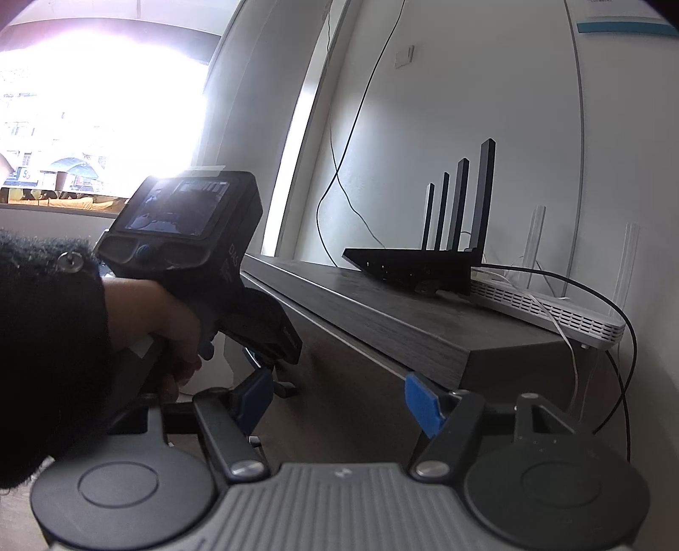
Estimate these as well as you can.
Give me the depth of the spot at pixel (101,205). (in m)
Maybe 1.127 metres.
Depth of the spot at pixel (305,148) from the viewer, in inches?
49.6 inches.
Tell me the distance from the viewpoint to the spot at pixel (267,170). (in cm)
I'd say 97.3 centimetres.
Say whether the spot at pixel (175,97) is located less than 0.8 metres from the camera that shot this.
No.
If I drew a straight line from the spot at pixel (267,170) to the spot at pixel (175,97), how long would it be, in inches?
I get 39.4 inches.
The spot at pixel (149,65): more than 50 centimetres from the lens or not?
Yes.
